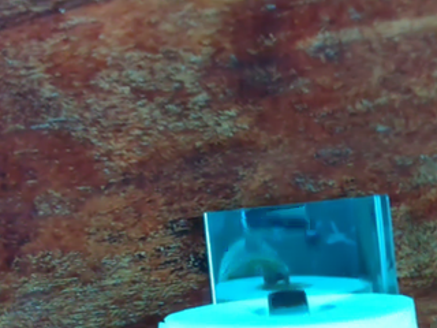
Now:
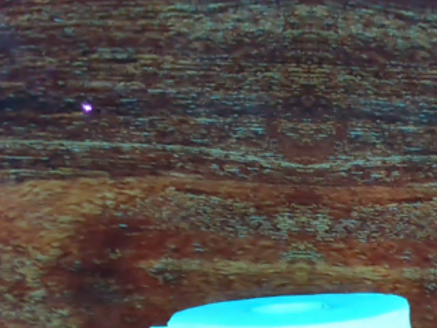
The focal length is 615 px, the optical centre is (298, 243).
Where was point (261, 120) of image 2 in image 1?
out of view
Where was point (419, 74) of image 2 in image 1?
out of view
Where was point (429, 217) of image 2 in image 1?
out of view
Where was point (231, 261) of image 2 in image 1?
[393, 24]
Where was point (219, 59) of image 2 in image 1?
out of view
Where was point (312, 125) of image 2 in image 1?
out of view
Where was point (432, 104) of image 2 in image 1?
out of view
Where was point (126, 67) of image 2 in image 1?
out of view
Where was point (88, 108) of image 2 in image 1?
out of view
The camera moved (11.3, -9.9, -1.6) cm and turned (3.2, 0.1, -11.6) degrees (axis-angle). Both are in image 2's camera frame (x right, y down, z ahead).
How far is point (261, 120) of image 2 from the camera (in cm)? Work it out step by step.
Same point in image 1: out of view, so can't triangulate
Estimated depth ≈ 36.5 cm
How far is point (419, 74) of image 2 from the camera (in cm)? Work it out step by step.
Same point in image 1: out of view, so can't triangulate
Estimated depth ≈ 36.5 cm
